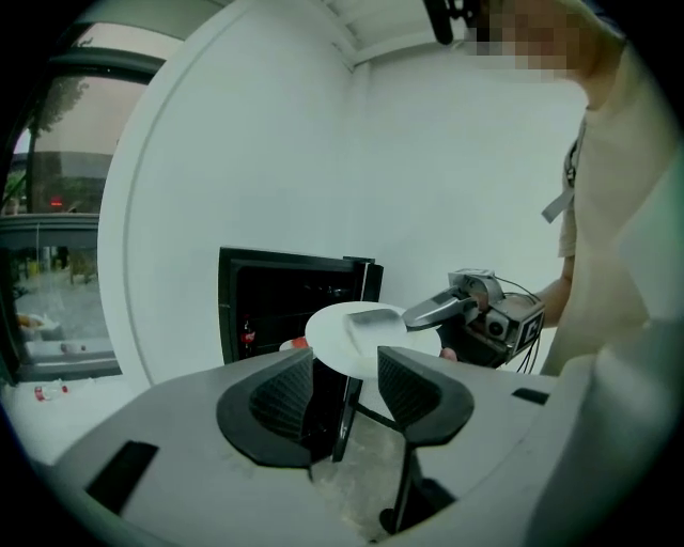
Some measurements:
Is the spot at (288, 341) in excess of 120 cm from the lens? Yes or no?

no

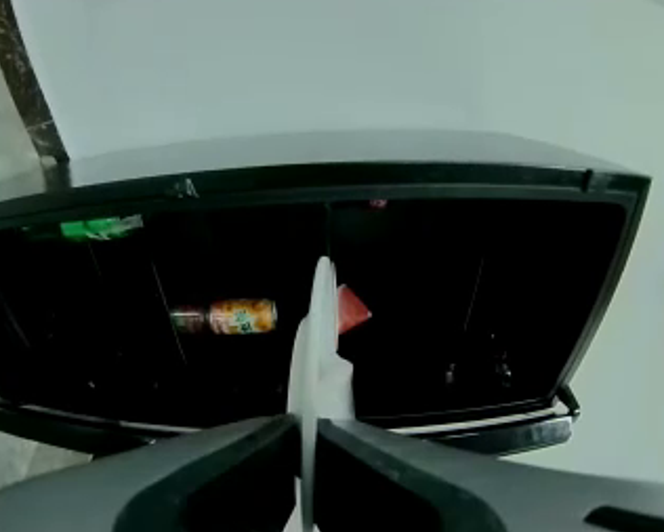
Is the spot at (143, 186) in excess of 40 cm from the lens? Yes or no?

no

